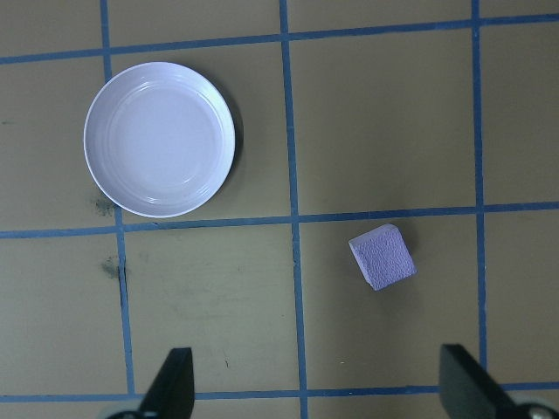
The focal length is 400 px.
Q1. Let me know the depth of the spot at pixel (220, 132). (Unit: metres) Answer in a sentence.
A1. The spot at pixel (220, 132) is at a depth of 0.531 metres.

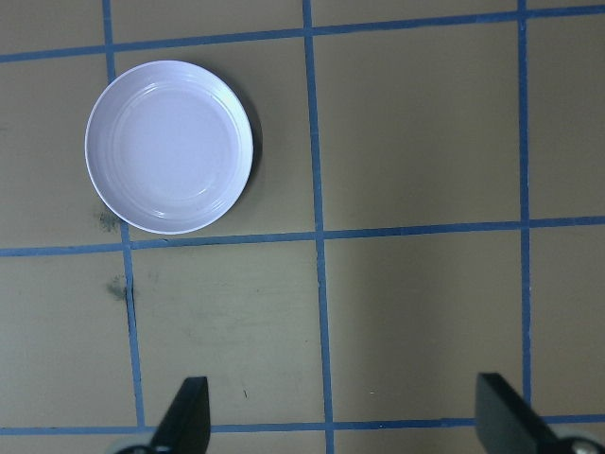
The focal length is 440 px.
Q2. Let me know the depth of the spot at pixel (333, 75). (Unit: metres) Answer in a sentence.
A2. The spot at pixel (333, 75) is at a depth of 0.513 metres.

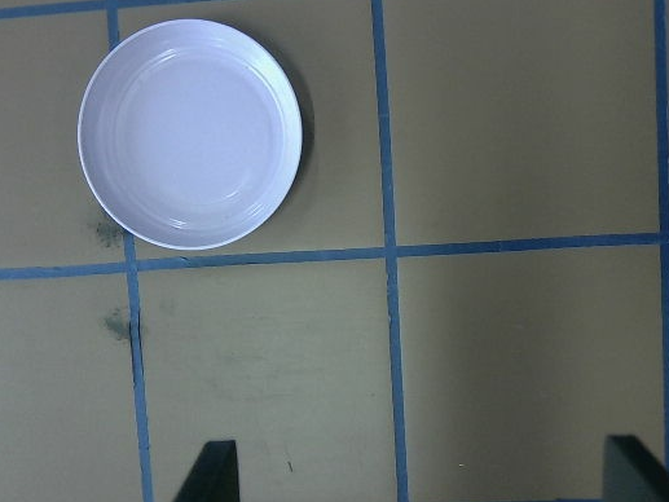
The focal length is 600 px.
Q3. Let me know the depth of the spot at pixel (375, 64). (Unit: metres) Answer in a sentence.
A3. The spot at pixel (375, 64) is at a depth of 0.525 metres.

